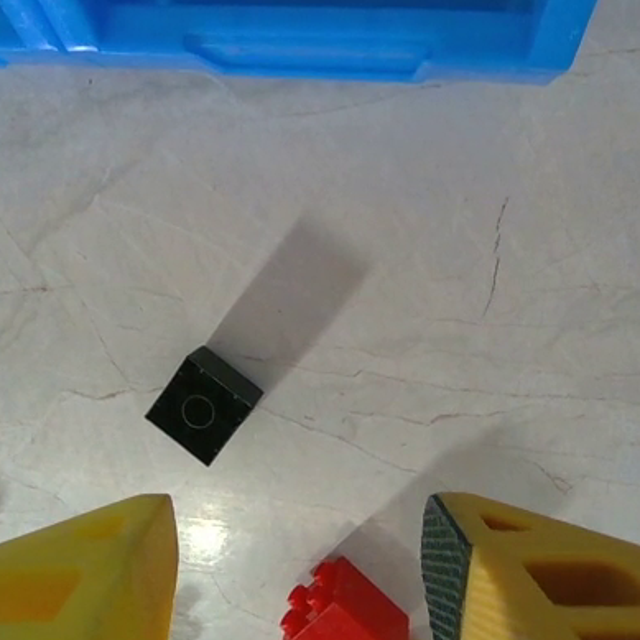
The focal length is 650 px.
Query: Which direction word would guide someone correctly about where the black lego seen at (203, 405) is relative to the red lego seen at (344, 637), left or right?
Result: Left
Query: If the red lego seen at (344, 637) tows the black lego seen at (203, 405) behind it, which way is the pair heading in the image, right or left?
Result: Right
